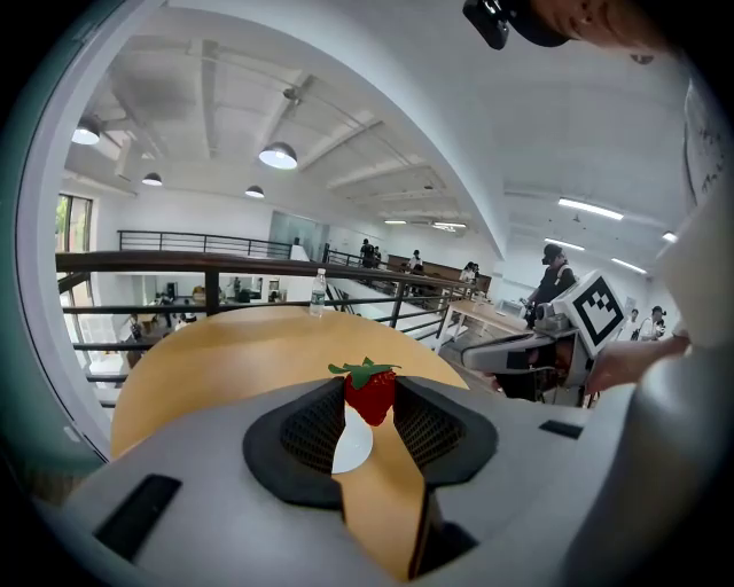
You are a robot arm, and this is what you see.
[request] Not the pixel distance, the real one: how far is the small red strawberry at column 369, row 392 from pixel column 297, row 321?
[reply] Straight line: 0.68m.
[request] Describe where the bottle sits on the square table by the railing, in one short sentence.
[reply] The table is rounded rather than square, and the bottle stands near its far edge by the railing.
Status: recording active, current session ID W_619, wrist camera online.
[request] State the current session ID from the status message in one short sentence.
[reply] The current session ID is W_619.
[request] Identify the one closer to the camera: pixel column 481, row 190 or the small red strawberry at column 369, row 392.
[reply] The small red strawberry at column 369, row 392 is the nearer one.
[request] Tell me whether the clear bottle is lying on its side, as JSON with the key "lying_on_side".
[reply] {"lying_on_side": false}
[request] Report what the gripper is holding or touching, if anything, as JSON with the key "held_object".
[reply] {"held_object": "strawberry"}
